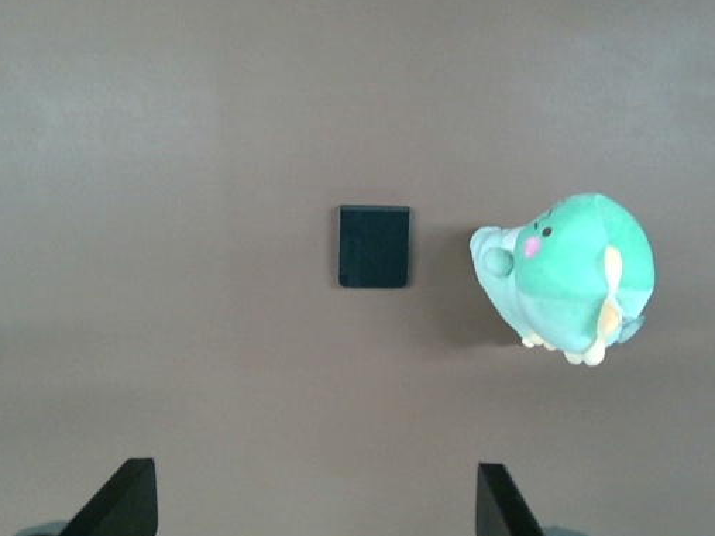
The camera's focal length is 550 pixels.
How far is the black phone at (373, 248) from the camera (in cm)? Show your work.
Real size ≈ 8.6 cm
Edge pixels: (373, 288), (375, 207)
Size in the image = √((375 - 373)² + (288 - 207)²) = 81 px
Depth = focal length × real size / size in the image = 550 × 8.6 / 81 = 58.4 cm
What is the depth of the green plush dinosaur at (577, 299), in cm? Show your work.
Real size ≈ 12.4 cm
Edge pixels: (546, 211), (599, 363)
Size in the image = √((599 - 546)² + (363 - 211)²) = 161 px
Depth = focal length × real size / size in the image = 550 × 12.4 / 161 = 42.4 cm
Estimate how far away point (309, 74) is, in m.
0.54
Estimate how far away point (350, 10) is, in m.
0.53
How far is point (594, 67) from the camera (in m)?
0.55
